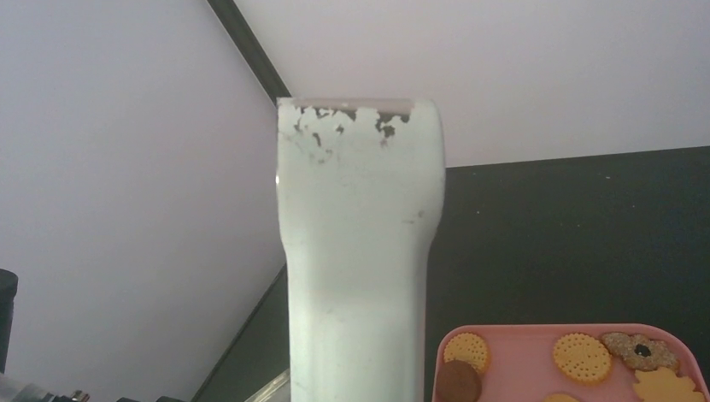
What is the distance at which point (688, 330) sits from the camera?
1.081 ft

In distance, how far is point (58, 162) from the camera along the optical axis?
471 mm

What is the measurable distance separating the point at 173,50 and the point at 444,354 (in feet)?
1.963

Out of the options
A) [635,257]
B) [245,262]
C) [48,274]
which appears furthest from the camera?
[245,262]

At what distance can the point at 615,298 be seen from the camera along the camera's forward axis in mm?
378

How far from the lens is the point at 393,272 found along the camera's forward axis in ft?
0.174

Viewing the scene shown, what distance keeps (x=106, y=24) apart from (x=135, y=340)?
459 millimetres

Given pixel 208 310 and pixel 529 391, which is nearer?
pixel 529 391

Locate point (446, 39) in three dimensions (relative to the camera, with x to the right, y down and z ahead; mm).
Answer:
(134, -235, 540)

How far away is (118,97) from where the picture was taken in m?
0.527

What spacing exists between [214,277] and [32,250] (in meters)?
0.257

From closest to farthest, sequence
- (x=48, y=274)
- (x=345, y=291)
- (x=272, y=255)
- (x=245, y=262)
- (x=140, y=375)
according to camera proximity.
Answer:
(x=345, y=291), (x=48, y=274), (x=140, y=375), (x=245, y=262), (x=272, y=255)

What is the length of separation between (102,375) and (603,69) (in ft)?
2.604

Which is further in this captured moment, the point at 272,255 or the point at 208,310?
the point at 272,255

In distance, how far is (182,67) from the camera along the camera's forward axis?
1.977ft

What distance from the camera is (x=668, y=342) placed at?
0.322 metres

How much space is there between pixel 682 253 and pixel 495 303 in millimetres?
191

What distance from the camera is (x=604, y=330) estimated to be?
0.352 metres

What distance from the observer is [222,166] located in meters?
0.660

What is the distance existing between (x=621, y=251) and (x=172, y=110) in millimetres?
650

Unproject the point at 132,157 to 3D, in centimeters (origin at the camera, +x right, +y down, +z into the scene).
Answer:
(-33.0, -6.4, 54.2)

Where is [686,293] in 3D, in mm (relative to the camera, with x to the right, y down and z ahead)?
(315, 88, 352)

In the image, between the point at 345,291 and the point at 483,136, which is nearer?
the point at 345,291
